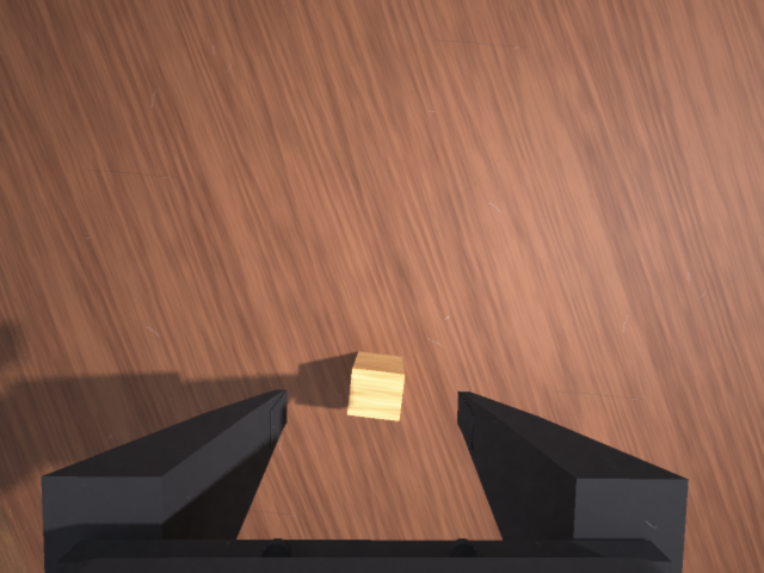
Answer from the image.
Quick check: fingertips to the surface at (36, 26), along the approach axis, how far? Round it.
12 cm.

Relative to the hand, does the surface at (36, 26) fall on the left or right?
Left.

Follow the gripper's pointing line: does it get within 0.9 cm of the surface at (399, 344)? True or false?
False.

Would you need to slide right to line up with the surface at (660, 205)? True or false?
True.

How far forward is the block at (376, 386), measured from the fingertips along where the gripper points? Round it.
6 cm.

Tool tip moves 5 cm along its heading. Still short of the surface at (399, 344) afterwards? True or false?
True.

